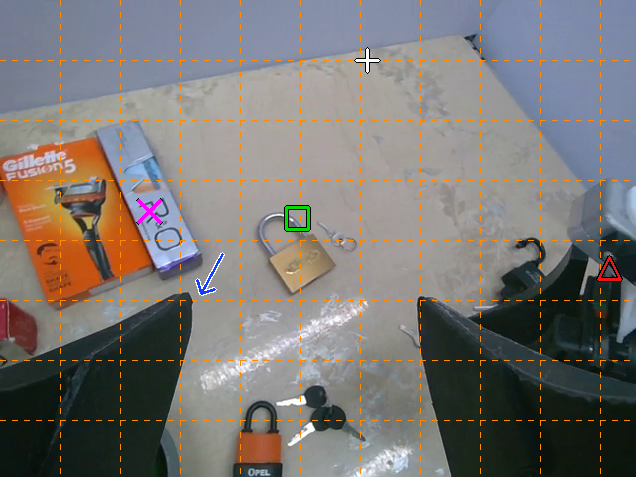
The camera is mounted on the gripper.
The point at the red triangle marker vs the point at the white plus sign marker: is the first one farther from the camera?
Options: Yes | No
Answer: No
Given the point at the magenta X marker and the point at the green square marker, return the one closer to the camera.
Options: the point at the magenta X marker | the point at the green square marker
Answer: the point at the magenta X marker
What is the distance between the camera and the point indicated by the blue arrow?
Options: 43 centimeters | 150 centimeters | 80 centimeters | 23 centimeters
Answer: 43 centimeters
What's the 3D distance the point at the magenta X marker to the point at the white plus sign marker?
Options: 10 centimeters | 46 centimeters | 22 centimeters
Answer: 46 centimeters
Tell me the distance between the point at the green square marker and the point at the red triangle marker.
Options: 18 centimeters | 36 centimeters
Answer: 36 centimeters
